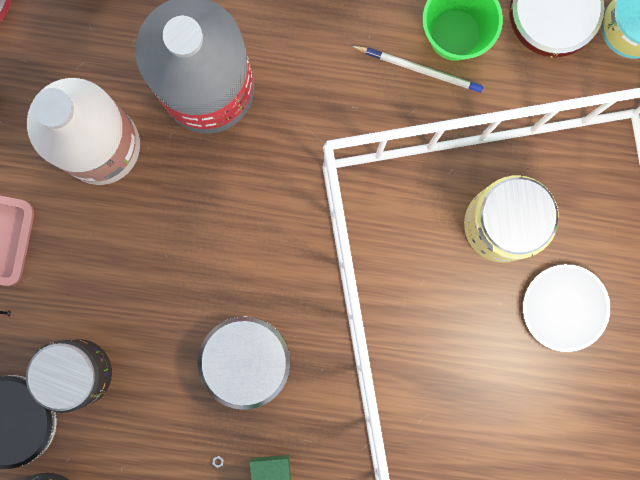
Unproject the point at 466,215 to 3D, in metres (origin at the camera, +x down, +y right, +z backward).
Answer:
(-0.023, 0.135, -1.645)

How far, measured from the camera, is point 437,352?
1663 millimetres

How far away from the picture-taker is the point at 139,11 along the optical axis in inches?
66.00

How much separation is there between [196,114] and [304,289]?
0.234 meters

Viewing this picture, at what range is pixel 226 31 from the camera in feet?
4.663

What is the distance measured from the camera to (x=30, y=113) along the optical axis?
1.477 m

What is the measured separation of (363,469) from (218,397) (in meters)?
0.154

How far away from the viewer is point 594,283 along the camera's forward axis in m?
1.646

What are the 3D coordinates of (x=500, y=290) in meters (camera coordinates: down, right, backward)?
(0.047, 0.169, -1.666)

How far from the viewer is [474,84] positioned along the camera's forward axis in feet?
5.469

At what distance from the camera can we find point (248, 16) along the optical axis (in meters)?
1.676

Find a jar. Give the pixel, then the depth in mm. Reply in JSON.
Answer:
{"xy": [68, 375], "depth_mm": 1535}

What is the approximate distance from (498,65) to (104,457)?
1.708ft

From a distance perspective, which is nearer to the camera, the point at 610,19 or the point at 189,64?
the point at 189,64

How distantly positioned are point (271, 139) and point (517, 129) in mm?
231

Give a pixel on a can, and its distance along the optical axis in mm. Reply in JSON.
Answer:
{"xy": [244, 362], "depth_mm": 1628}

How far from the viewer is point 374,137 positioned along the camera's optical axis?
146.6cm

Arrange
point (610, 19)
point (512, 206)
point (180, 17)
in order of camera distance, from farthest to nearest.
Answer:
point (610, 19) → point (512, 206) → point (180, 17)

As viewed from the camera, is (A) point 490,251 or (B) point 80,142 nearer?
(B) point 80,142
